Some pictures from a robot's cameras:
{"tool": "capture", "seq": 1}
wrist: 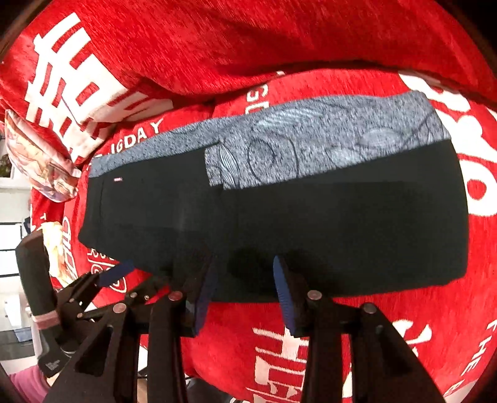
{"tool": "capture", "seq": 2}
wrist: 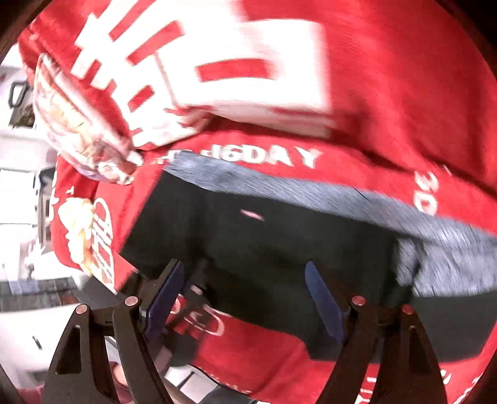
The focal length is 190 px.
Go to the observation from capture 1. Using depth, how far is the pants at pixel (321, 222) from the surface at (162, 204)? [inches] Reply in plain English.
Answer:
The surface at (162, 204) lies at a distance from the pants at pixel (321, 222) of about 8.0 inches.
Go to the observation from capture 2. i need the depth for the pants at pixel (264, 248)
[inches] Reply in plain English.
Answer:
The pants at pixel (264, 248) is at a depth of 9.1 inches.
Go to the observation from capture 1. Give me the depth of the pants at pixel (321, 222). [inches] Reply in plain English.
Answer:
Relative to the camera, the pants at pixel (321, 222) sits at a depth of 6.3 inches.
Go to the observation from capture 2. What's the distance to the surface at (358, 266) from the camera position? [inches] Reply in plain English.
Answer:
From the lens, the surface at (358, 266) is about 7.6 inches away.
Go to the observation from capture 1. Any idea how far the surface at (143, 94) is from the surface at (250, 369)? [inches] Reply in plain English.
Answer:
A straight line from the surface at (143, 94) to the surface at (250, 369) would be 16.2 inches long.
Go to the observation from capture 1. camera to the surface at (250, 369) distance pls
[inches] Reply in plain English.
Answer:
Relative to the camera, the surface at (250, 369) sits at a depth of 7.4 inches.
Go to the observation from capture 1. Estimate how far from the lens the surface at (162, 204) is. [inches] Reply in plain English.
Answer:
The camera sees the surface at (162, 204) at a depth of 9.8 inches.
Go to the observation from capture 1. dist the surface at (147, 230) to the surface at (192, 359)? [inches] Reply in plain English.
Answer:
The actual distance between the surface at (147, 230) and the surface at (192, 359) is close to 8.8 inches.
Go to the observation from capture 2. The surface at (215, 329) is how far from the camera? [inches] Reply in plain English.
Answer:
The surface at (215, 329) sits 10.3 inches from the camera.
